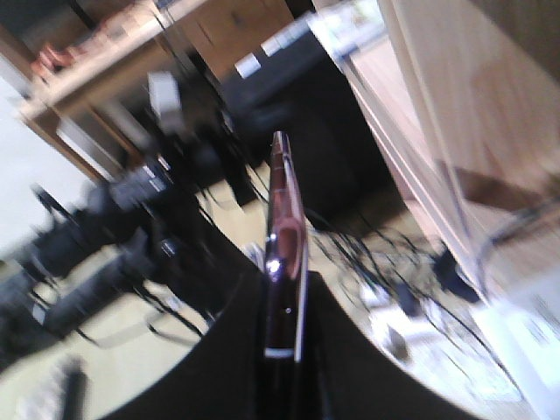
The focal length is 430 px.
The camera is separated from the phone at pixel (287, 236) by one hundred three millimetres.
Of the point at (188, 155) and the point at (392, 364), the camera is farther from the point at (188, 155).
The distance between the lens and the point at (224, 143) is four hundred eighty-one millimetres.
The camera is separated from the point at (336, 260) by one thousand five hundred fourteen millimetres.
